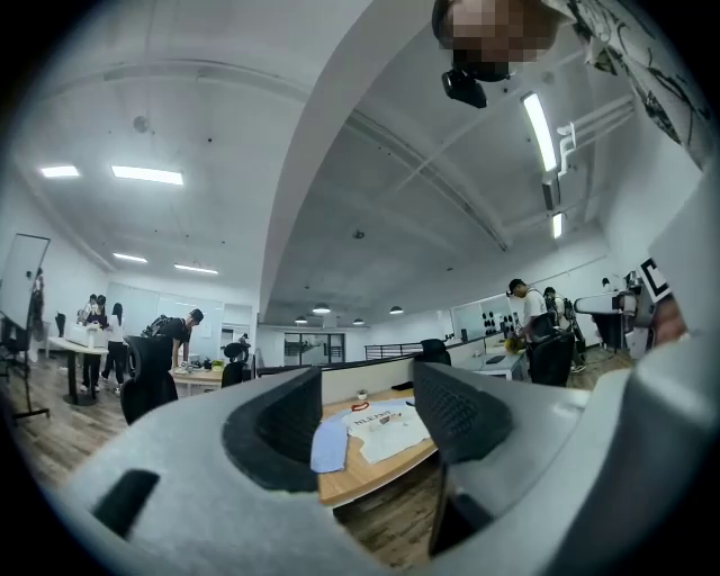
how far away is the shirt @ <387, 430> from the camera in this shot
25.3 inches
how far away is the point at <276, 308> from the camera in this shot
221.7 inches
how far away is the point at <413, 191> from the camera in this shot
102.7 inches
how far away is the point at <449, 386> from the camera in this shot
2.6 inches
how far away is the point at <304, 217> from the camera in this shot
116.6 inches
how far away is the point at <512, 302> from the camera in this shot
185.1 inches
